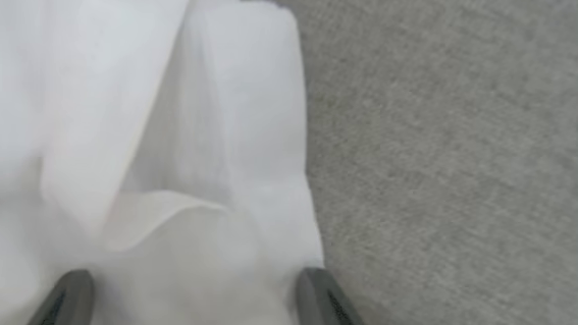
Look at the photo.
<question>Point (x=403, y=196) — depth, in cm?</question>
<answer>11.0 cm.</answer>
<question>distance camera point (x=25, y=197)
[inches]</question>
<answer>3.7 in.</answer>
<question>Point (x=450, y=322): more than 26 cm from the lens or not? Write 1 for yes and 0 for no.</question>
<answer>0</answer>
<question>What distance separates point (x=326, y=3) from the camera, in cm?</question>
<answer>11.9 cm.</answer>
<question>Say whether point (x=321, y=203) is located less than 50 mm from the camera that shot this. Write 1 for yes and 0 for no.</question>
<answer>0</answer>
